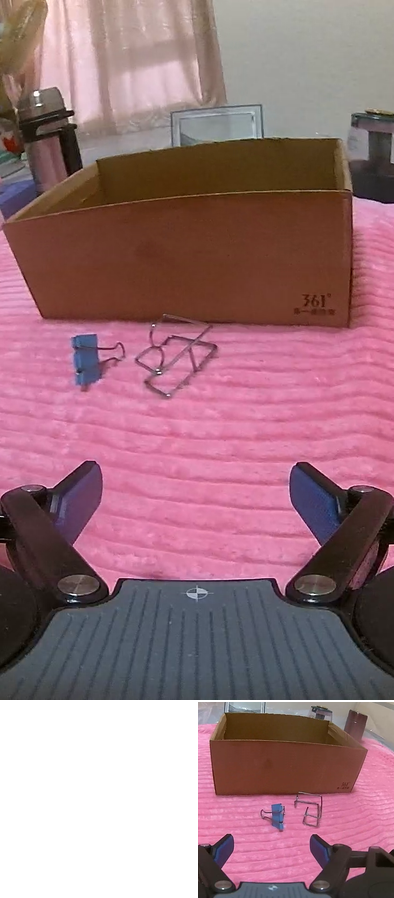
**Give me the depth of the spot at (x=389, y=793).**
49.2 centimetres.

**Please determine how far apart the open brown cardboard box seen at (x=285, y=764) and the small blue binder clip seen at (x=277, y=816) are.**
10.3 centimetres.

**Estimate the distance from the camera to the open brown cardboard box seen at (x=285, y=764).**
32.0 centimetres.

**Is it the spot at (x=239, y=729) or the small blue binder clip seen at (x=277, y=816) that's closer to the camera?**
The small blue binder clip seen at (x=277, y=816).

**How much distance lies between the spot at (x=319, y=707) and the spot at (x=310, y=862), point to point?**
68.4 centimetres.

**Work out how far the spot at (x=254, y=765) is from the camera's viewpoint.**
30.4 centimetres.

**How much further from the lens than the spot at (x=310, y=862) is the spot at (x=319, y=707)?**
43.2 centimetres.

